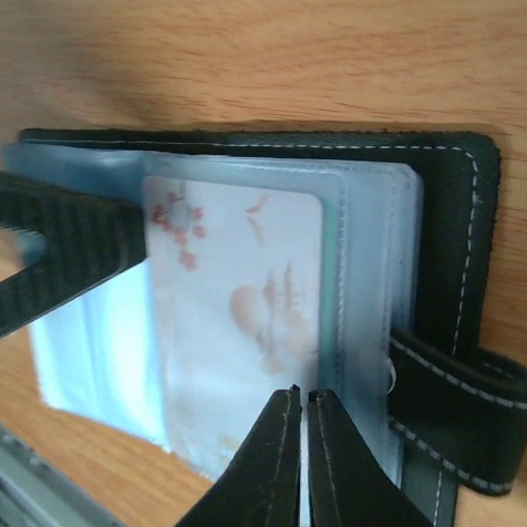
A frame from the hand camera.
Query: To point the jaws dead-on at the whitish credit card at x=233, y=295, how much should they move horizontally and vertically in the end effector's frame, in mm? Roughly is fine. Just the number. Count right and down as positive.
Result: [-18, -16]
